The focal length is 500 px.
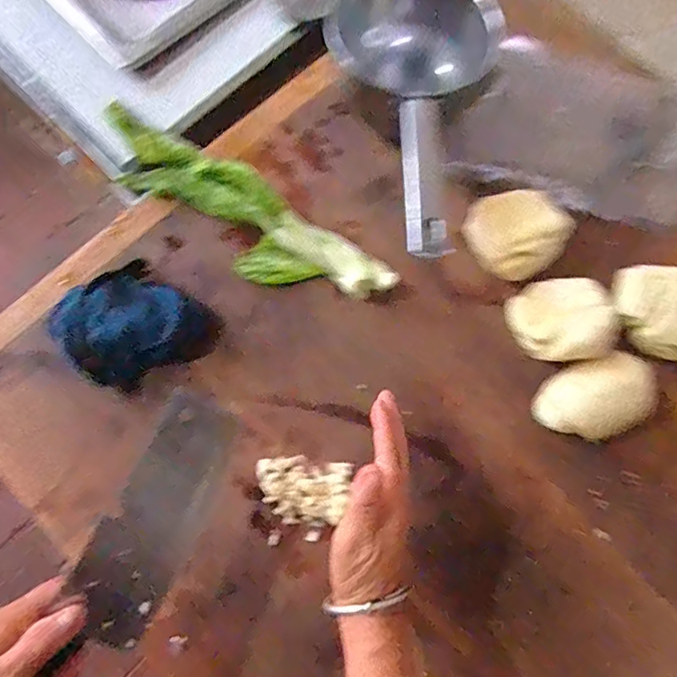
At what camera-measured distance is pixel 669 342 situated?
42.9 centimetres

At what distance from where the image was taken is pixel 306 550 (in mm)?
417

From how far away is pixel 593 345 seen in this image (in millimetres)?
421

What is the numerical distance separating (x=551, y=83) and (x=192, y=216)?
40.7 cm

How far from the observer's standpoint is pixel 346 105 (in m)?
0.505

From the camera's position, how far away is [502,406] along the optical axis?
1.477 feet

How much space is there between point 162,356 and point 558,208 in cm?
37.7

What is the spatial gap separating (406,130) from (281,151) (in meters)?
0.139

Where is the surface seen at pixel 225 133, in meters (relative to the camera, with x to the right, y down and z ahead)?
(-0.115, -0.208, 0.507)

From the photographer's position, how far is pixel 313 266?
0.464m

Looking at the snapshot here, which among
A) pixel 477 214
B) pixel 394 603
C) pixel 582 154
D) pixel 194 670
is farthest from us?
pixel 582 154

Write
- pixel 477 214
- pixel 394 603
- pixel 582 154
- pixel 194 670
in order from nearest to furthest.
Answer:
pixel 394 603
pixel 194 670
pixel 477 214
pixel 582 154

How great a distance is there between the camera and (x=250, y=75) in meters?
0.521

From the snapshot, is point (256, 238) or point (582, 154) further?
point (582, 154)

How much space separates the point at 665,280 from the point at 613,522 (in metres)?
0.215

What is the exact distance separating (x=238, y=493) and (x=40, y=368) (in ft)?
0.676

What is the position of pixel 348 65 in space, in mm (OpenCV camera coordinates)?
(10, -261, 478)

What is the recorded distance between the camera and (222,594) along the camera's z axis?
0.408m

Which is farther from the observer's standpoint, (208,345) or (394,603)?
(208,345)

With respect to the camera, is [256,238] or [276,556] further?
[256,238]

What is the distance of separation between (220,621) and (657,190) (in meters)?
0.571

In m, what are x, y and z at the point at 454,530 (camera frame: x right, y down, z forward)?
(0.099, 0.162, 0.423)

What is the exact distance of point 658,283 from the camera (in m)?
0.437
